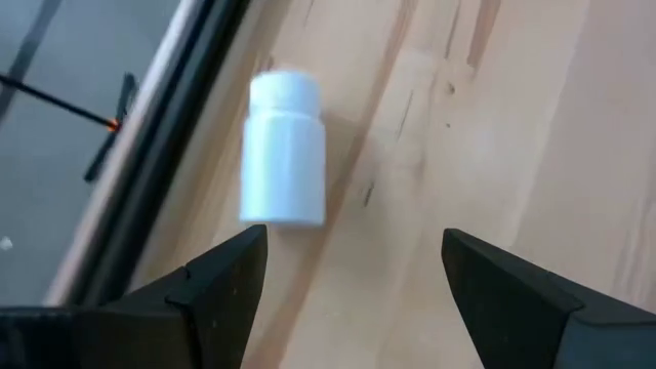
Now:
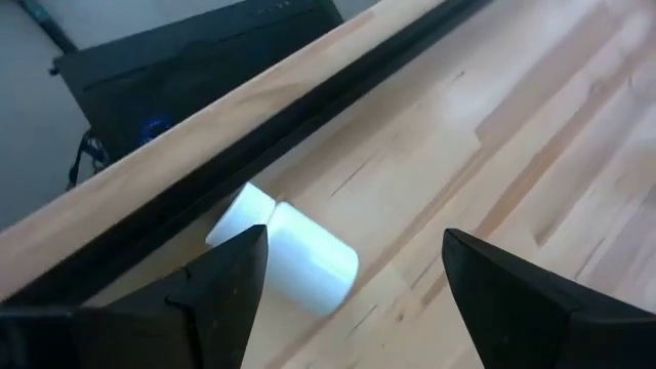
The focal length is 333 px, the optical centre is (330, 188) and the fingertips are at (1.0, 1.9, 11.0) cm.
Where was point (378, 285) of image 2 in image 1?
[405, 73]
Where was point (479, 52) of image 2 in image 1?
out of view
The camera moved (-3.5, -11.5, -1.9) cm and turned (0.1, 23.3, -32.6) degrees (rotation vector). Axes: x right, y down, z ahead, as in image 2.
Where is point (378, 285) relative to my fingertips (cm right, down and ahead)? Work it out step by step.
In image 1: (405, 73)
Lens distortion: small
Corrected for the turn = (405, 73) rotated by (-0.1, -23.3, 32.6) degrees = (323, 98)
Disparity in y = 98 - 285 = -187 px
Pixels from centre = 98 - 188 = -90 px
Depth = (focal length * move down - pixels from centre * move ahead) / disparity = (333 * (-11.5) - (-90) * (-1.9)) / (-187) = (-3829.5 - 171) / (-187) = -4000.5 / (-187) = 21.4 cm
Right of the camera = (x - centre x) * depth / focal length = (378 - 330) * 21.4 / 333 = 3.1 cm
Down from the camera = (y - centre y) * depth / focal length = (285 - 188) * 21.4 / 333 = 6.2 cm
From the fingertips = (right, down, depth) - fingertips = (3.1, 6.2, 21.4) - (1.0, 1.9, 11.0) = (2.1, 4.3, 10.4) cm
Between the fingers? no
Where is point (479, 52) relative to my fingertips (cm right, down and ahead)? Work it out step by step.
In image 1: out of view, so can't triangulate
Depth: about 25.7 cm
Right of the camera = (x - centre x) * depth / focal length = (479 - 330) * 25.7 / 333 = 11.5 cm
Down from the camera = (y - centre y) * depth / focal length = (52 - 188) * 25.7 / 333 = -10.5 cm
From the fingertips = (right, down, depth) - fingertips = (11.5, -10.5, 25.7) - (1.0, 1.9, 11.0) = (10.5, -12.4, 14.7) cm
Between the fingers? no
